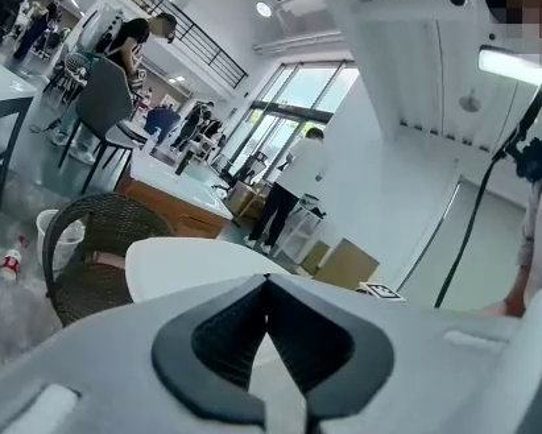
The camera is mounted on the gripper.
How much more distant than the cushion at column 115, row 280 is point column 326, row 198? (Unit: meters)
2.56 metres behind.
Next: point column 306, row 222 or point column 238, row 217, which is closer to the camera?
Point column 306, row 222 is nearer the lens.
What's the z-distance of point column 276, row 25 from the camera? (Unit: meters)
5.54 metres from the camera.
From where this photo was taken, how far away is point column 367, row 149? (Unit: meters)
3.02 metres.
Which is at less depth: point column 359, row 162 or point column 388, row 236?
Point column 388, row 236 is the nearer one.
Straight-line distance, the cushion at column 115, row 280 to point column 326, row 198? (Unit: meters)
Approximately 3.05 metres.
